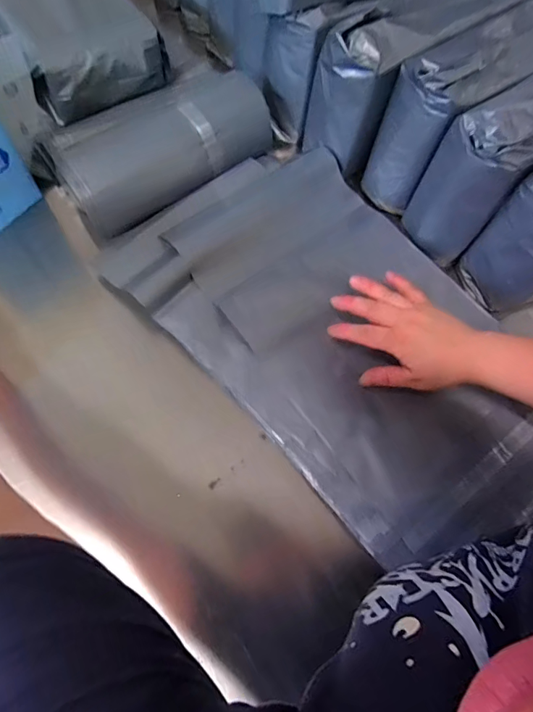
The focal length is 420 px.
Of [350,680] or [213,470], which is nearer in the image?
[350,680]

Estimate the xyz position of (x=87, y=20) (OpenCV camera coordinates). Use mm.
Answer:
(-245, -457, 570)

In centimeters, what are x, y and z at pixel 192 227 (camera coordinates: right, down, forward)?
(-9.1, -16.0, 51.9)

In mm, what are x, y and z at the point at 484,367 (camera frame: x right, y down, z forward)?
(203, 11, 390)

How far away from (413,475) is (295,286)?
250 millimetres

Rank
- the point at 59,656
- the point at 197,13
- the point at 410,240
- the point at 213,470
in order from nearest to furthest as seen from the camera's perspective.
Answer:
1. the point at 59,656
2. the point at 213,470
3. the point at 410,240
4. the point at 197,13

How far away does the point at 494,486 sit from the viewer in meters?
0.445

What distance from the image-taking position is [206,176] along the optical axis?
1.804 ft

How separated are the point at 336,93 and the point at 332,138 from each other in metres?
0.058

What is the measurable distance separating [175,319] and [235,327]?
68 millimetres

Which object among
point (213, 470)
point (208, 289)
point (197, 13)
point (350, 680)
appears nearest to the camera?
point (350, 680)

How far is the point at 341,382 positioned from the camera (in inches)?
18.40

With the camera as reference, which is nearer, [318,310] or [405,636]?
[405,636]

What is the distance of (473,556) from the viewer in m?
0.280

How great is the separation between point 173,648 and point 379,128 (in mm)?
579

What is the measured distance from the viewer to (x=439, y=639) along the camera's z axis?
0.669 feet

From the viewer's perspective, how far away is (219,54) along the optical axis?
2.320 ft

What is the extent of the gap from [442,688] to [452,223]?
1.517ft

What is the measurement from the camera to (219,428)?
0.447 meters

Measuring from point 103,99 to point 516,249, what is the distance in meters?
0.568

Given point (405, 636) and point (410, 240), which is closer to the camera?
point (405, 636)

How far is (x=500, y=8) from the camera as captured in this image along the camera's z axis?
0.534 metres

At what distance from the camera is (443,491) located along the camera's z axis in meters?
0.434
